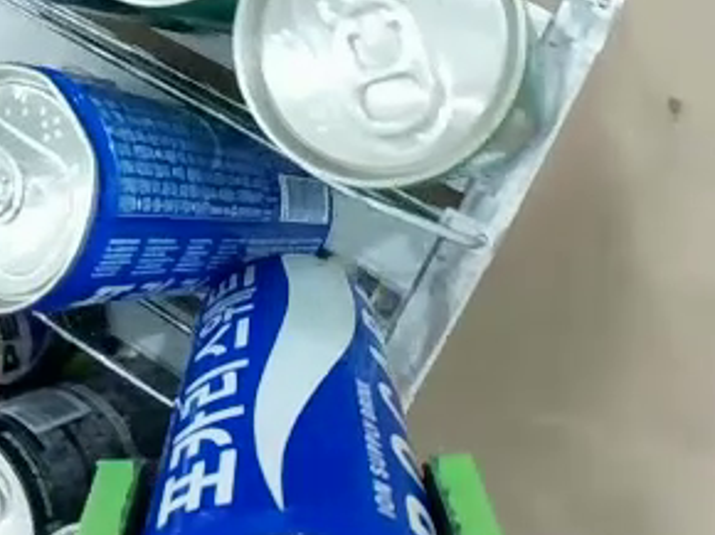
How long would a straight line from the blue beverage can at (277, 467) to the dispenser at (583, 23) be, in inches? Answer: 7.7in
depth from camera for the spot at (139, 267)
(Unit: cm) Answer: 18.3cm
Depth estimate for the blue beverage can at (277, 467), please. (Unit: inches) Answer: 4.8in
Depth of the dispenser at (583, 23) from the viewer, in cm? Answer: 26.7cm
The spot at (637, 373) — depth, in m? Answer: 0.285m
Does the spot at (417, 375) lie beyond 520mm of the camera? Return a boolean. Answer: false
